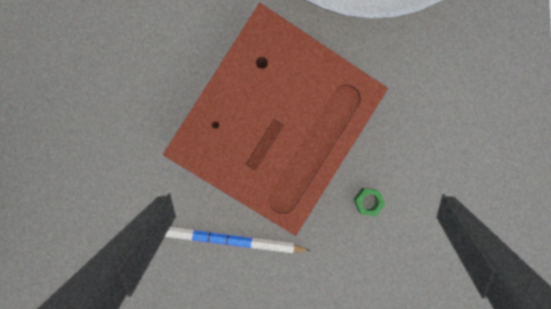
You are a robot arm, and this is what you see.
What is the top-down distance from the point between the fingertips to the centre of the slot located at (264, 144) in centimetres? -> 2.9
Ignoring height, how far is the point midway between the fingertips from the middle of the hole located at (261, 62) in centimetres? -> 7.8
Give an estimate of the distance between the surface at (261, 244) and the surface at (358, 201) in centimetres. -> 7.8
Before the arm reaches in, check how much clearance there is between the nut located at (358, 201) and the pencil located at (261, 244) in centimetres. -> 4.6
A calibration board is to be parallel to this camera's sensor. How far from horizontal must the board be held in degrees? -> 1
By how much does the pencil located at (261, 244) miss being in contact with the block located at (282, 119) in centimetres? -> 1.2
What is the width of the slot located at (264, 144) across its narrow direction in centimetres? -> 0.8
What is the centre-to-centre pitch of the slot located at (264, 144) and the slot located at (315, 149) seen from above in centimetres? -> 3.3
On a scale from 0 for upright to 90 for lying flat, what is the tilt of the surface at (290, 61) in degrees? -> 90
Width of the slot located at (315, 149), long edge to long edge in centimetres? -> 1.9
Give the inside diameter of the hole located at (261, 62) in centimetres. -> 0.8
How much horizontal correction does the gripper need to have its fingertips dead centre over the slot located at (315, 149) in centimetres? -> 2.5
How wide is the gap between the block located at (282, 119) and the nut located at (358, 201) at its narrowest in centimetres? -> 2.8
